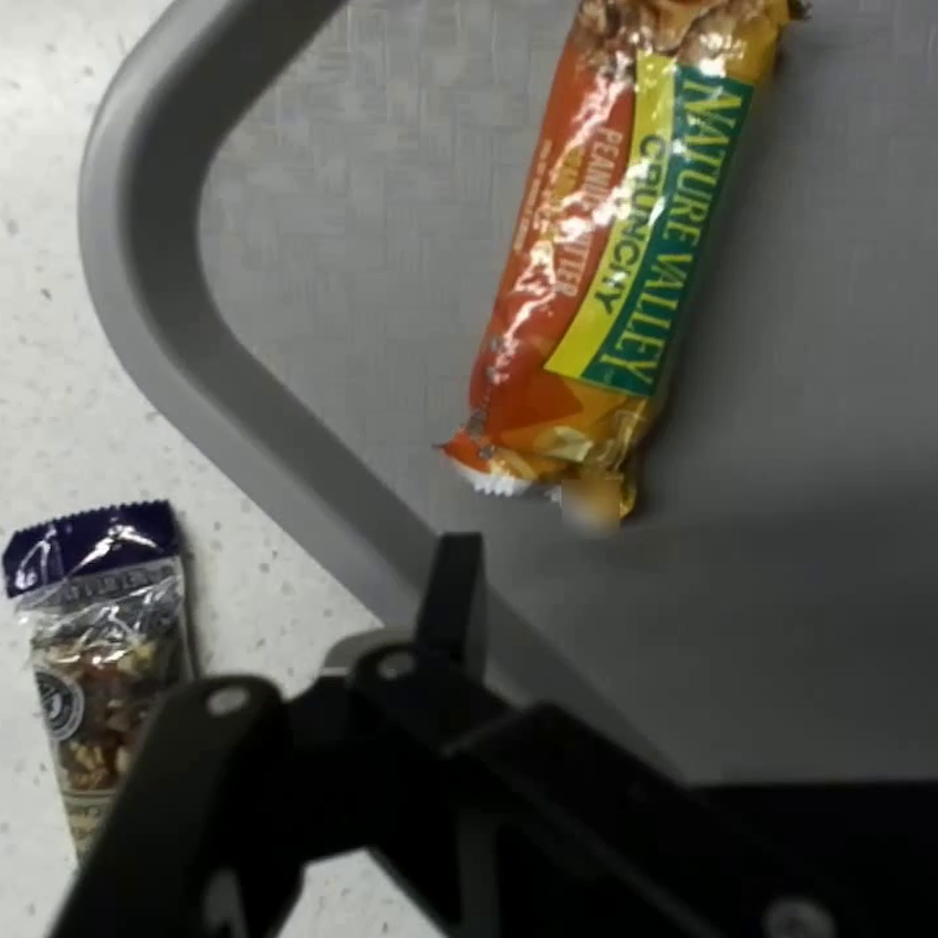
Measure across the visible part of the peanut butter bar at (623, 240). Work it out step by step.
True size ≈ 3.9 cm
Opposite edges: (521, 205), (696, 265)
Apparent size = √((696 − 521)² + (265 − 205)²) = 185 px
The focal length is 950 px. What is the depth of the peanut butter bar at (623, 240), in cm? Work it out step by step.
Depth = focal length × true size / apparent size = 950 × 3.9 / 185 = 20.0 cm
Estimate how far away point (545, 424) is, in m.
0.205
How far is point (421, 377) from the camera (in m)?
0.228
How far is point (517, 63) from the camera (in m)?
0.214
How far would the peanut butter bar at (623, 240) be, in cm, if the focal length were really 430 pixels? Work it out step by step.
Depth = focal length × true size / apparent size = 430 × 3.9 / 185 = 9.1 cm
